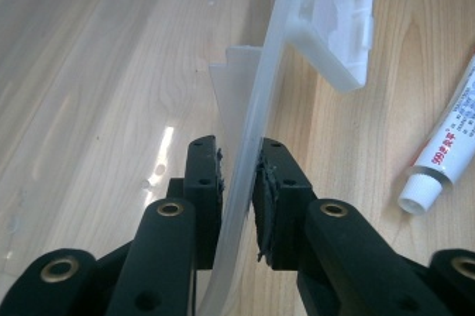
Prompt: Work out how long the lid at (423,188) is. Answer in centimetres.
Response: about 2.1 centimetres

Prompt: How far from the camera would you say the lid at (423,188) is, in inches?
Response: about 5.9 inches

